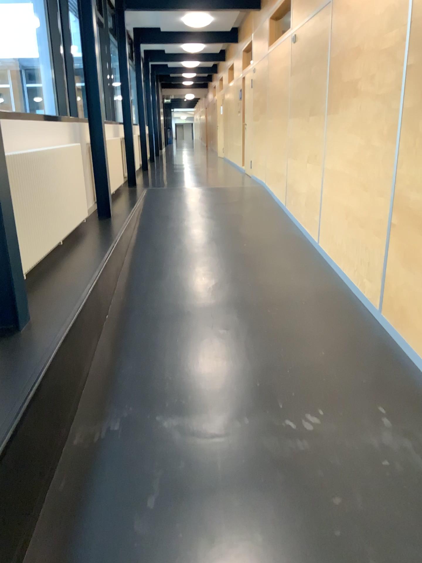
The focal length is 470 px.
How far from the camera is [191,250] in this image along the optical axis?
4.90 meters

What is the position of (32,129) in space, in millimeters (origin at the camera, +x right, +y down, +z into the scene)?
(-1329, -1092, 3492)

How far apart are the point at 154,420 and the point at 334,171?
114 inches

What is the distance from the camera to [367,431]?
7.65 ft

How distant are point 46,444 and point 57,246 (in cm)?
225

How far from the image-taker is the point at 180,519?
71.7 inches

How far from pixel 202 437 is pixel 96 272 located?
60.3 inches

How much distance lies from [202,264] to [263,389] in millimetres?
2050

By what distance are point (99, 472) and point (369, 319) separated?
2.25 metres

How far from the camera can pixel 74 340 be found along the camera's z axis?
8.27 ft

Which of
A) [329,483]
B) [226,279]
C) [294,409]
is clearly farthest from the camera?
[226,279]

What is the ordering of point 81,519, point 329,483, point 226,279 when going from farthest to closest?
1. point 226,279
2. point 329,483
3. point 81,519

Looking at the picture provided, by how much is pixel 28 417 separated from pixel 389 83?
293cm

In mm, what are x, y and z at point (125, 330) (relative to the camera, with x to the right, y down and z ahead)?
(-613, 394, 3361)

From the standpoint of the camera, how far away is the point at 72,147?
4.30m

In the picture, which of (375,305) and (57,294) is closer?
(57,294)

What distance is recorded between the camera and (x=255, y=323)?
3434 mm

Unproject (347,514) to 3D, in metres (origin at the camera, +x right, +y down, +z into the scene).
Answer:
(0.54, 0.94, 1.83)

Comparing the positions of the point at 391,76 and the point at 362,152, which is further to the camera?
the point at 362,152

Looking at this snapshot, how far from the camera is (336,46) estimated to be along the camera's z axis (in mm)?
4086

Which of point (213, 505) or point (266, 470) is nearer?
point (213, 505)

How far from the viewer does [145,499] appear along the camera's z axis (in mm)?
1920

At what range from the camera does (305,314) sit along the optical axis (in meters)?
3.54
